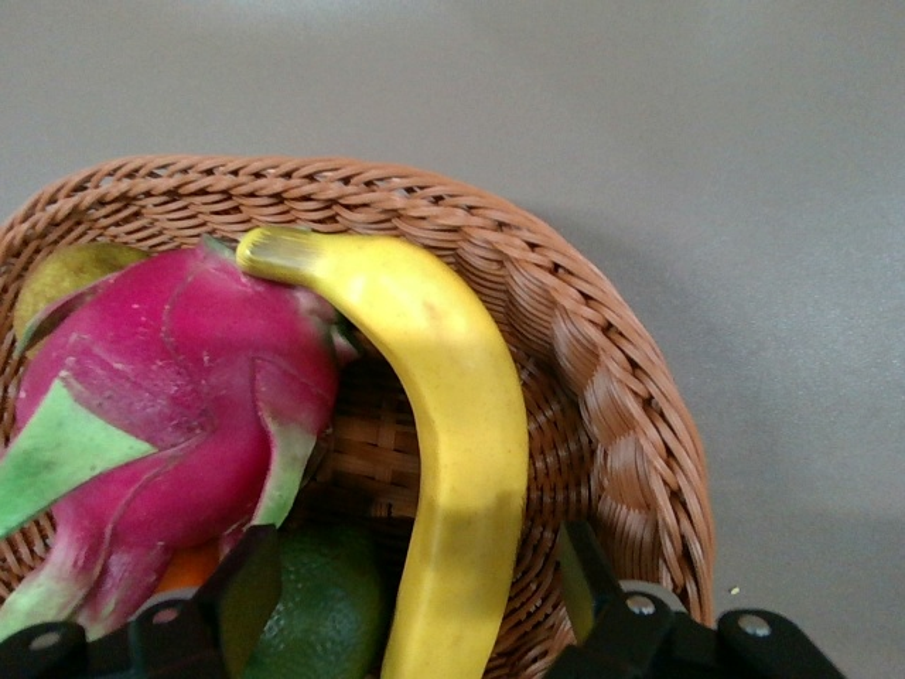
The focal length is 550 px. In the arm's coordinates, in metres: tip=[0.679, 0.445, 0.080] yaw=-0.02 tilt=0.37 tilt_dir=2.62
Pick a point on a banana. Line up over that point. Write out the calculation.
Banana: pixel (429, 324)
Where the gripper would land: (443, 523)
Offset right in the image ≈ 0.000 m
Offset up in the image ≈ 0.066 m
Image right, in the arm's axes = (cos(yaw), sin(yaw)) = (cos(-0.02), sin(-0.02)) = (1.000, -0.020)
Image up, in the arm's axes = (-sin(yaw), cos(yaw)) = (0.020, 1.000)
Move = offset right · image right + offset up · image up = 0.000 · (1.000, -0.020) + 0.066 · (0.020, 1.000) = (0.001, 0.066) m
New position = tip + move = (0.679, 0.445) + (0.001, 0.066) = (0.680, 0.511) m
Distance to move = √(0.001² + 0.066²) = 0.066 m
Lined up to begin with (within 0.02 m)? 0.066 ≥ 0.02, so no
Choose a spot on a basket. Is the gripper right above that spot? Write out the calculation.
Basket: pixel (617, 456)
Where the gripper would land: (443, 523)
Offset right in the image ≈ 0.056 m
Offset up in the image ≈ 0.022 m
Image right, in the arm's axes = (cos(yaw), sin(yaw)) = (cos(-0.02), sin(-0.02)) = (1.000, -0.020)
Image up, in the arm's axes = (-sin(yaw), cos(yaw)) = (0.020, 1.000)
Move = offset right · image right + offset up · image up = 0.056 · (1.000, -0.020) + 0.022 · (0.020, 1.000) = (0.056, 0.021) m
New position = tip + move = (0.679, 0.445) + (0.056, 0.021) = (0.735, 0.466) m
Distance to move = √(0.056² + 0.021²) = 0.060 m
Lined up (within 0.02 m)? 0.060 ≥ 0.02, so no
